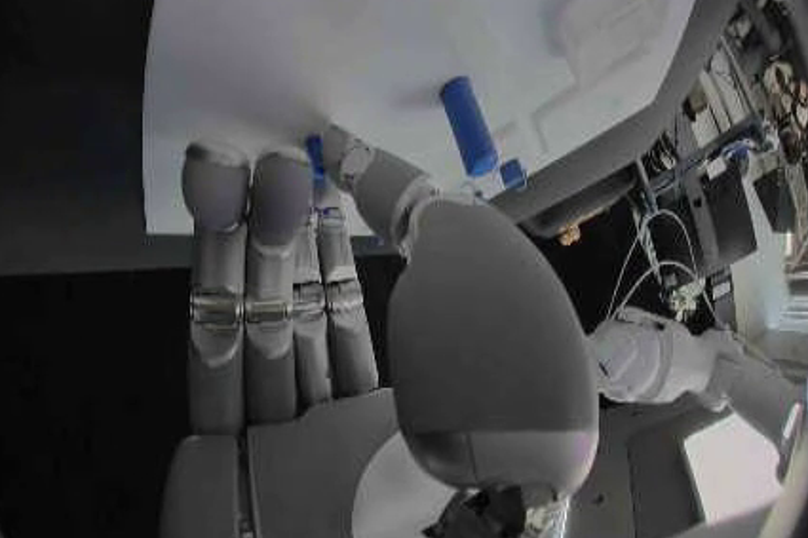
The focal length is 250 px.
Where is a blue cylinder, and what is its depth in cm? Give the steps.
Position in the image: (470, 132)
Edge pixels: (452, 79), (485, 174)
Size in pixels = √((485 − 452)² + (174 − 79)²) = 101 px
Real size ≈ 4.2 cm
Distance = focal length × real size / size in pixels = 250 × 4.2 / 101 = 10.4 cm
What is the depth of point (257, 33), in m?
0.08
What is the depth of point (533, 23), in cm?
9.9
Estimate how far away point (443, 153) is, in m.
0.20
